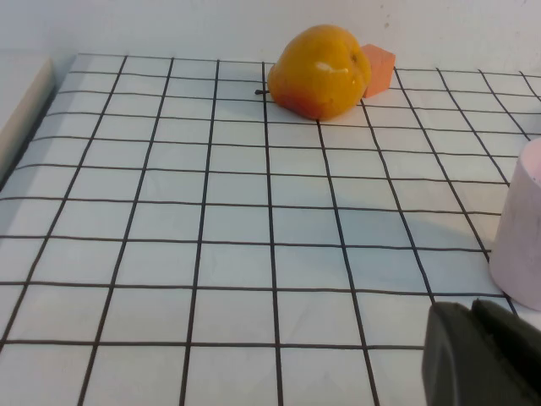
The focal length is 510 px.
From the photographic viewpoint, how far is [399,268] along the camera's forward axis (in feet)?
1.138

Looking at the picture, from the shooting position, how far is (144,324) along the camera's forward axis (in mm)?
297

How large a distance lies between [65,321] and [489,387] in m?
0.266

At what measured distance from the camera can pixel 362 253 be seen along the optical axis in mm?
356

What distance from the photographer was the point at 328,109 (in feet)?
1.534

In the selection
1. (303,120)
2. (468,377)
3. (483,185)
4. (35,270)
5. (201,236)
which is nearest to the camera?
(468,377)

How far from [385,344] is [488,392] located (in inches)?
9.04

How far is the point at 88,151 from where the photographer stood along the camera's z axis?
1.388 feet

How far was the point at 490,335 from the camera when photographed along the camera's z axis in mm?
94

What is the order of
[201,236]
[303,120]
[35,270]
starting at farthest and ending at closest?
1. [303,120]
2. [201,236]
3. [35,270]

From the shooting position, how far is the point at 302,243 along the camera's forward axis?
358 millimetres

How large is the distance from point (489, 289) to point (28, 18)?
504 millimetres

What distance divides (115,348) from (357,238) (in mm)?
177

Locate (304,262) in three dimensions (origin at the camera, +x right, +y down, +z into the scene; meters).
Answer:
(0.022, 0.037, 0.344)

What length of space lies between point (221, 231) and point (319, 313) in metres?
0.093

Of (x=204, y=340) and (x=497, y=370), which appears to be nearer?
(x=497, y=370)

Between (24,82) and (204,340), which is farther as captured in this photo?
(24,82)

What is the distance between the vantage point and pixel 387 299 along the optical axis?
0.325 m

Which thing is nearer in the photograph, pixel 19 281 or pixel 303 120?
pixel 19 281

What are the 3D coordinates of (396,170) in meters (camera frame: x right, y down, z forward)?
(0.105, -0.032, 0.435)

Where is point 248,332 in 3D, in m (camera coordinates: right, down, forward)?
(-0.014, 0.072, 0.298)

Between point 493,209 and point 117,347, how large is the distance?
0.292 m

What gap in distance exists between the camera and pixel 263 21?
55.0 cm
